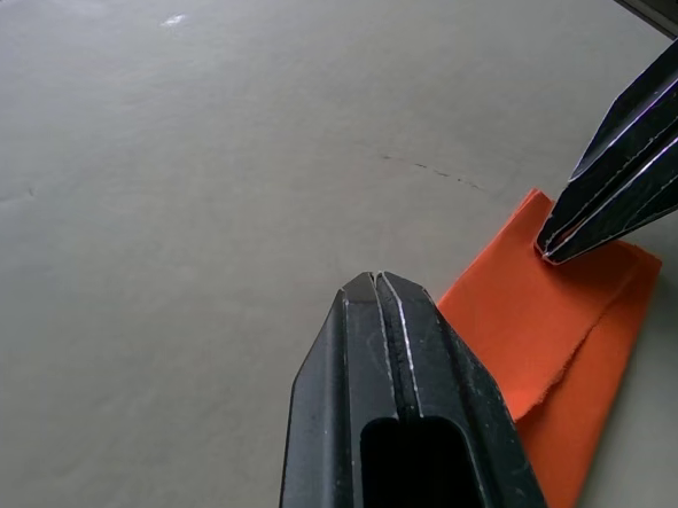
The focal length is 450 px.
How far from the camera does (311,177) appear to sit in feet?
0.42

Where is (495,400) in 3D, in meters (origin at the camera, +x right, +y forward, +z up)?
(0.022, 0.064, -0.021)

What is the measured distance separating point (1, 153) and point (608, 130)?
155mm

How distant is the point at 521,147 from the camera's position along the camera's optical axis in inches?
5.75

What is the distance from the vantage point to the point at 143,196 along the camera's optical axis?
11.5 centimetres

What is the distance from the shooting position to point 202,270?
0.10m

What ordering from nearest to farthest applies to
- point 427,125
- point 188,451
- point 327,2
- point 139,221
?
point 188,451, point 139,221, point 427,125, point 327,2

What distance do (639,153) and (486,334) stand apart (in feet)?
0.18

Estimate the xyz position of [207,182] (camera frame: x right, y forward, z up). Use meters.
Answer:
(-0.035, 0.122, 0.019)

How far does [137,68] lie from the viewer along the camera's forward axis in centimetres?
14.5

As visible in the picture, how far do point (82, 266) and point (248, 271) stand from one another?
37 millimetres

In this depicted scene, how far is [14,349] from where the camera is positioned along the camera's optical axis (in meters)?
0.09

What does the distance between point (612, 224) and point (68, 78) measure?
158 mm

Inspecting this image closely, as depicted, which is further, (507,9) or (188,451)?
(507,9)

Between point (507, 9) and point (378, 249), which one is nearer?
point (378, 249)

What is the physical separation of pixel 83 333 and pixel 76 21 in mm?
120

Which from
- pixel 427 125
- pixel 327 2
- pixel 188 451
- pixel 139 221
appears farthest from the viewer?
pixel 327 2

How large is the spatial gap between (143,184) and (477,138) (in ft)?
0.34

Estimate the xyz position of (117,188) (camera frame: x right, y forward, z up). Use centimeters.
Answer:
(-5.7, 11.5, 1.7)

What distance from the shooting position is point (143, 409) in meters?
0.09

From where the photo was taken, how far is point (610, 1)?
23.1cm

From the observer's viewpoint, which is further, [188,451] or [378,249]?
[378,249]

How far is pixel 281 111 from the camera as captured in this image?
14.3 centimetres
